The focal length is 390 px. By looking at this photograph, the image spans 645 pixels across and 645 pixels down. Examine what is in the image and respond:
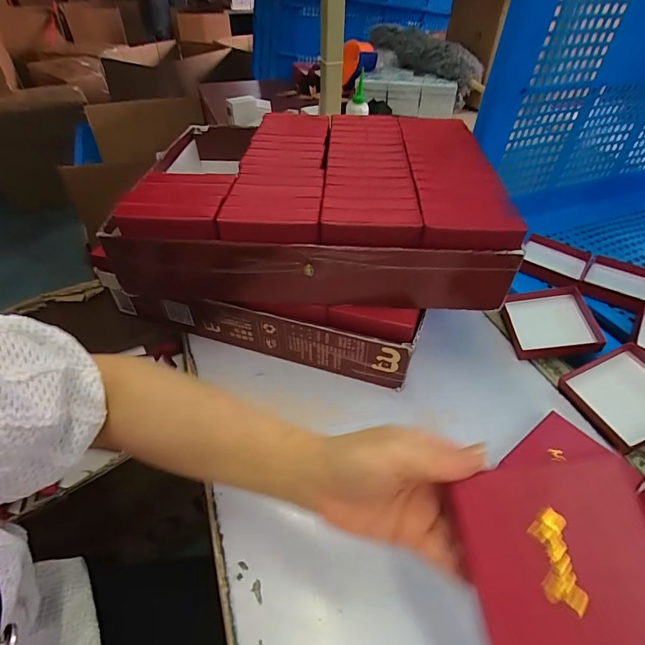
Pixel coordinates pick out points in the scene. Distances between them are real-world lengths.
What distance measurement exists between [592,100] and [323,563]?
2.267 feet

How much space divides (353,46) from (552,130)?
29.07 inches

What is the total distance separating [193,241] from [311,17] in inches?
56.90

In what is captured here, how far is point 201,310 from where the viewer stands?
1.499 ft

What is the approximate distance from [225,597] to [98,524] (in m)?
0.486

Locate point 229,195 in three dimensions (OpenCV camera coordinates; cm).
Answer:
(-9.0, -12.2, 37.1)

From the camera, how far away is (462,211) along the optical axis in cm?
35.3

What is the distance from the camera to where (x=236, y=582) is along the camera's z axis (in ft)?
1.012

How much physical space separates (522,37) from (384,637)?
61.7 cm

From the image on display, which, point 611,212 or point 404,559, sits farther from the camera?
point 611,212

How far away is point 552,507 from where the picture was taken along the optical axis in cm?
20.5

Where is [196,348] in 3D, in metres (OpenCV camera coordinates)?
(-0.162, 0.033, 0.496)

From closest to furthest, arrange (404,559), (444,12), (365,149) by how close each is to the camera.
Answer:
(404,559), (365,149), (444,12)

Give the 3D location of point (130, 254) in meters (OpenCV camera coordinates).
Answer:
(-0.184, -0.065, 0.371)

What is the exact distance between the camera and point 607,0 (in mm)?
457

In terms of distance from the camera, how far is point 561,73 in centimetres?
50.0

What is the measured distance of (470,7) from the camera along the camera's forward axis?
1.011 metres

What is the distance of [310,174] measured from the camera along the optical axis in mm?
409

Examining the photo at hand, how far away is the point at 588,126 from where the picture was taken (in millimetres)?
591

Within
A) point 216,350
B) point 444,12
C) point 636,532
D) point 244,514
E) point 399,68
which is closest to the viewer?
point 636,532

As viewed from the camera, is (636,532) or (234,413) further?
(234,413)

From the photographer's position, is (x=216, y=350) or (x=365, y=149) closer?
(x=365, y=149)

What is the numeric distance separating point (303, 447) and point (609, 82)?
668 millimetres
